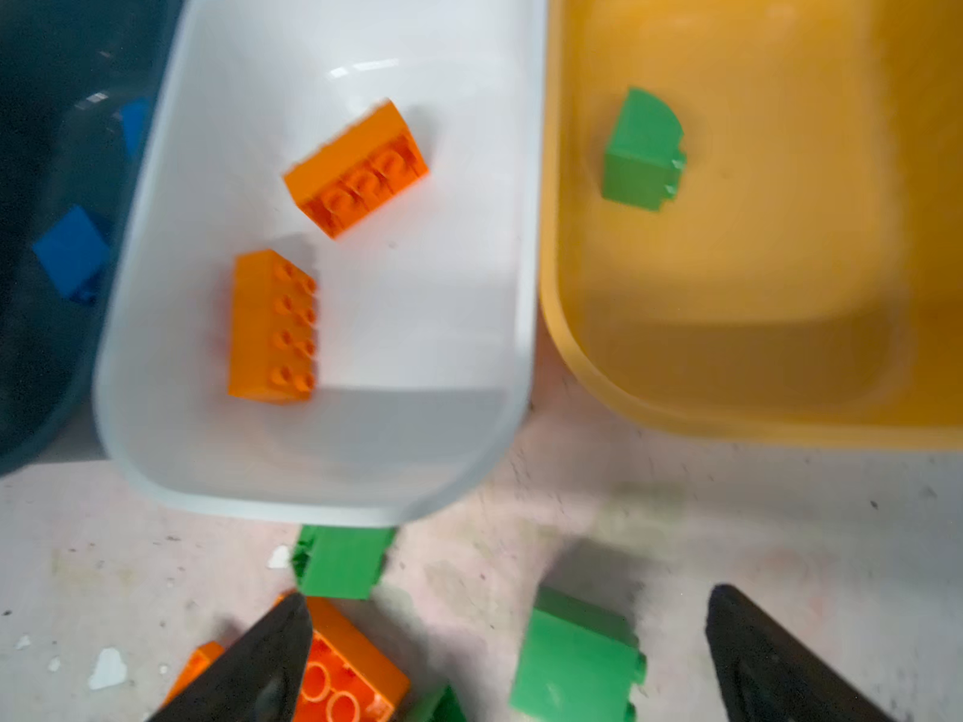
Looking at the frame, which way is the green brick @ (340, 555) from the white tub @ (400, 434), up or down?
down

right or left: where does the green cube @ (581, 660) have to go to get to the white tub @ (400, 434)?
left

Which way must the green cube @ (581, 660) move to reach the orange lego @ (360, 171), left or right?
left

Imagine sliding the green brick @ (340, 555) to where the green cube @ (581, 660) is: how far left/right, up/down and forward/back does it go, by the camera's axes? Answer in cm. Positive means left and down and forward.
(-9.4, 2.4, -2.5)

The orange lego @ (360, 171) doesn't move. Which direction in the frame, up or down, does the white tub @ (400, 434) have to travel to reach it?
up

